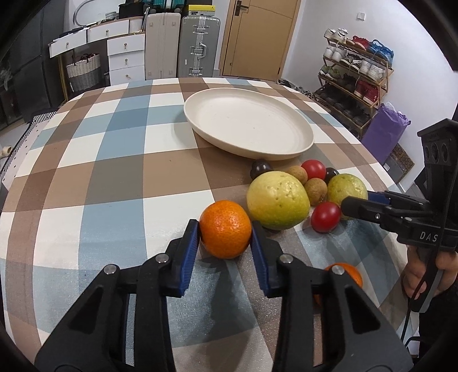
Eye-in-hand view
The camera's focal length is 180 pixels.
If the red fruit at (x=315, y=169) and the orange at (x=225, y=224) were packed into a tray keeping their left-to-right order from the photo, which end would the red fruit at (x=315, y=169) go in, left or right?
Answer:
Right
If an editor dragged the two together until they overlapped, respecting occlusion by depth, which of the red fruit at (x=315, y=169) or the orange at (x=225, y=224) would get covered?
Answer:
The red fruit
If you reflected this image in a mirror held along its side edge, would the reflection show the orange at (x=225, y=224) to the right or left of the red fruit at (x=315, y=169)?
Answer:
Right
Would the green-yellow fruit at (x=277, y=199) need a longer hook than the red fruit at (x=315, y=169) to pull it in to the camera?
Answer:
No
